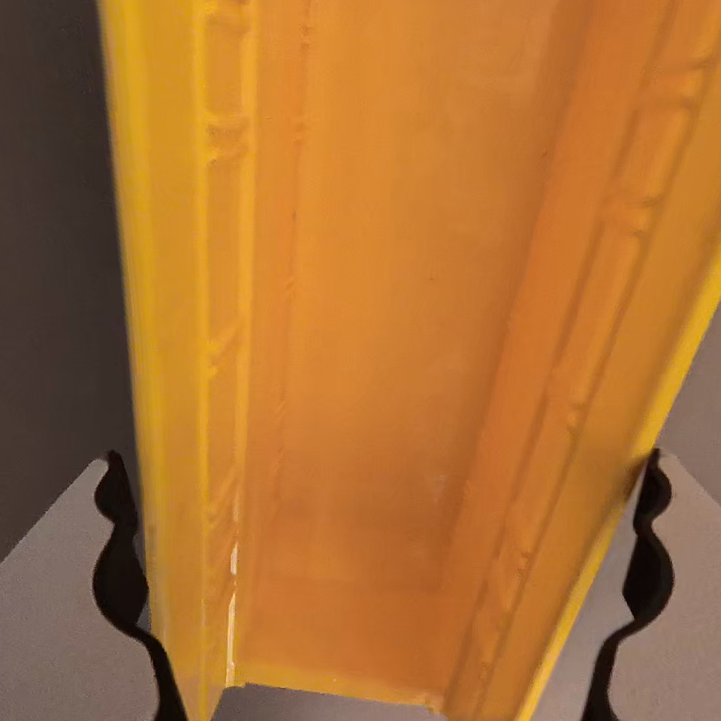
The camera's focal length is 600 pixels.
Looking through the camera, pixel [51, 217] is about 11.8 in away.
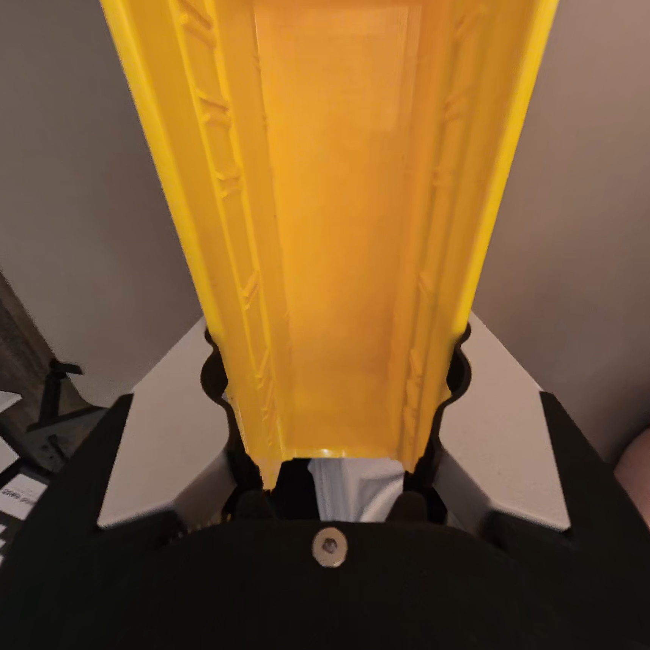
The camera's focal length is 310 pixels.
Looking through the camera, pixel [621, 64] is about 8.4 in away.
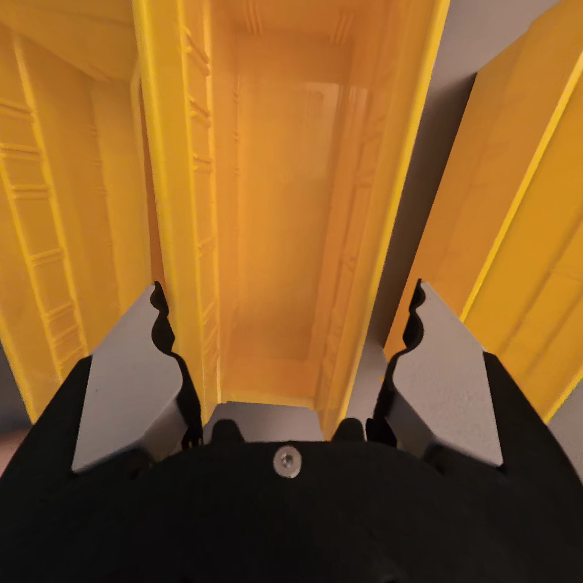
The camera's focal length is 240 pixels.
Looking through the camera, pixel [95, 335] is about 9.5 in away.
